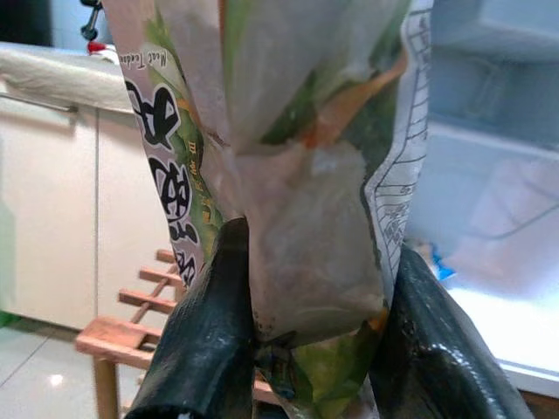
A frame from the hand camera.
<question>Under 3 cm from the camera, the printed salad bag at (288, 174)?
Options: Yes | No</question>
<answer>No</answer>
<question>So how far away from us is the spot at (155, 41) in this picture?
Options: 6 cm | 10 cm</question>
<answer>10 cm</answer>
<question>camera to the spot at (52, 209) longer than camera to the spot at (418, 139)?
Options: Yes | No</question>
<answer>Yes</answer>
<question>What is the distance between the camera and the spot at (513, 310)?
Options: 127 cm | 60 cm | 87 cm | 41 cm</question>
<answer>41 cm</answer>
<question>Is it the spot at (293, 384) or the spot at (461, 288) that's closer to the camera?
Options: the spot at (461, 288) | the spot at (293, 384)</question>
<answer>the spot at (293, 384)</answer>
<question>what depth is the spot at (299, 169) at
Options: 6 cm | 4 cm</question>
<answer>6 cm</answer>
